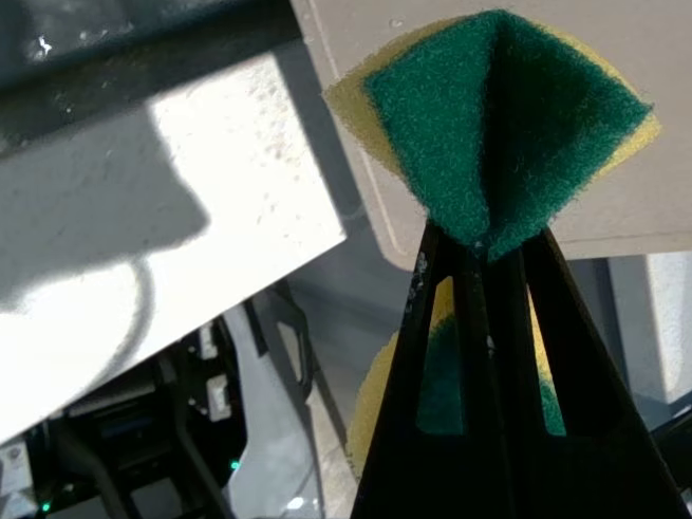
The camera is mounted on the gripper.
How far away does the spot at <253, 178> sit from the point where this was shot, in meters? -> ~0.344 m.
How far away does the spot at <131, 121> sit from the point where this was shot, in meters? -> ~0.310 m.
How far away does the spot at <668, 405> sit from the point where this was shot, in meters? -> ~0.594 m.
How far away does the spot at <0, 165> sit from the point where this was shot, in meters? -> ~0.284 m.
